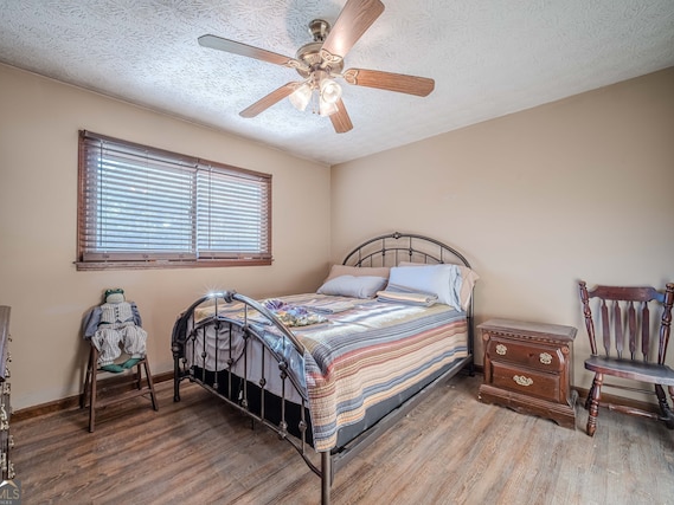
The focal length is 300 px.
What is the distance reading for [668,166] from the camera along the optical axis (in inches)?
89.2

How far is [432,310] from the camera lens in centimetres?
252

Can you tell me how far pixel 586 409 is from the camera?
2374mm

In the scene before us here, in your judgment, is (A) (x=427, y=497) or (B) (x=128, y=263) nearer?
(A) (x=427, y=497)

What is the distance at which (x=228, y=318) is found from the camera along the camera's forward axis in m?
1.94

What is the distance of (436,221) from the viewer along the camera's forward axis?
3393 millimetres

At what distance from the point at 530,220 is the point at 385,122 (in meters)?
1.63

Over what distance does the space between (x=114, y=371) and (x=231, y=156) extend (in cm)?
228

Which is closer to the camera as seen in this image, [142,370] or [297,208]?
[142,370]

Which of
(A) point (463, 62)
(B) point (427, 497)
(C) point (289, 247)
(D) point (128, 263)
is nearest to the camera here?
(B) point (427, 497)

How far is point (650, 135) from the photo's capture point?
233cm

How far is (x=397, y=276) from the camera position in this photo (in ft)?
10.0

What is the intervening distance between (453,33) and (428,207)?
1824 mm

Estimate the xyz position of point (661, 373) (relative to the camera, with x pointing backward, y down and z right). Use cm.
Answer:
(-193, 73, 196)

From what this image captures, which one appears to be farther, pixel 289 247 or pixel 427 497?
pixel 289 247

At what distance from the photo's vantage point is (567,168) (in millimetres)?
2639

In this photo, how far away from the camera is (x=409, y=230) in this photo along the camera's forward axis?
11.9 feet

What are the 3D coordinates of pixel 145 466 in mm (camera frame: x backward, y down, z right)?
(-1652, 1198, -1077)

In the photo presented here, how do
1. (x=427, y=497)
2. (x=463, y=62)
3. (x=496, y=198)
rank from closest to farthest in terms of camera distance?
(x=427, y=497), (x=463, y=62), (x=496, y=198)

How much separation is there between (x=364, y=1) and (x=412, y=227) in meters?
2.56

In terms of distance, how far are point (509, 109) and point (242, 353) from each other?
3059 mm

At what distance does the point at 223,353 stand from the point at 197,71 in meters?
1.99

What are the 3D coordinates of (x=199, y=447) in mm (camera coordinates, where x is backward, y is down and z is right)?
(-1834, 1202, -851)
